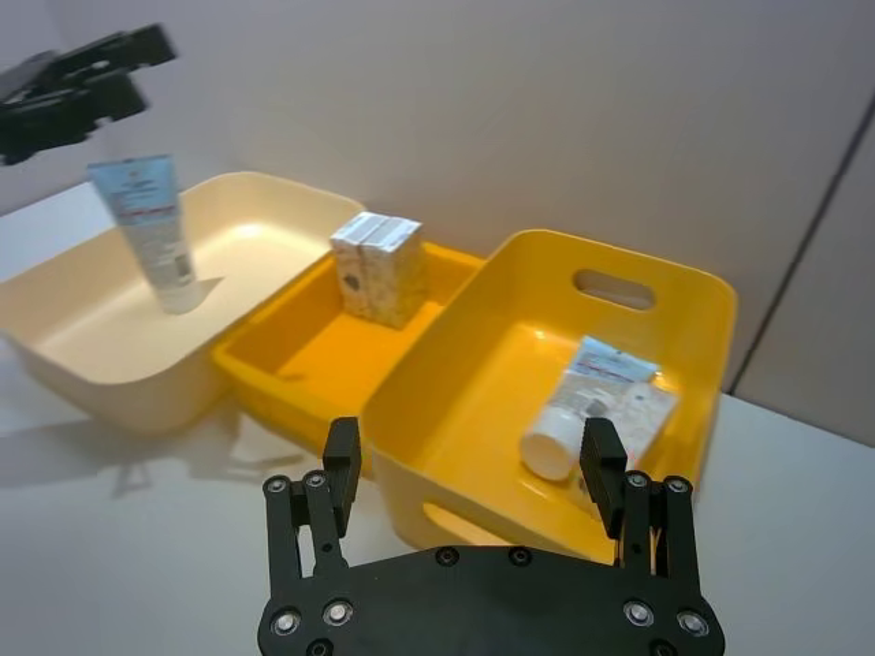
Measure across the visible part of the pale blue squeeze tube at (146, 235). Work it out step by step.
True size ≈ 16.3 cm
Edge pixels: (128, 160), (163, 307)
Size in pixels = √((163 − 128)² + (307 − 160)²) = 151 px
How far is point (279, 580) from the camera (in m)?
0.121
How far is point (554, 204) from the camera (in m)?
0.503
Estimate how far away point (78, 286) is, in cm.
58.7
